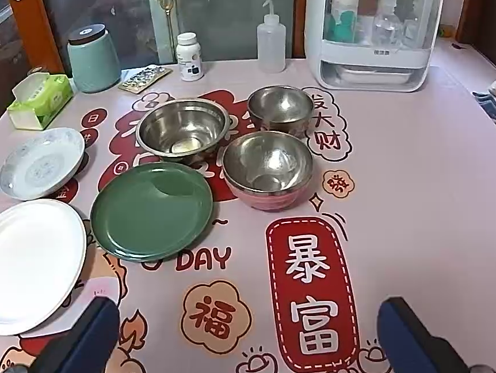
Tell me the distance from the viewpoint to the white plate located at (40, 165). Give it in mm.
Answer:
Depth: 562mm.
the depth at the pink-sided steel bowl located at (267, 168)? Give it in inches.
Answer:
About 19.2in.
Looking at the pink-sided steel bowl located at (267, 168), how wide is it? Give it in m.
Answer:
0.116m or so.
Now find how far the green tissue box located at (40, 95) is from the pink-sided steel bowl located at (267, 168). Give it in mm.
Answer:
520mm
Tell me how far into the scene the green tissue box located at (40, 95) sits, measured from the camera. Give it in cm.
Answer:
62.8cm or so.
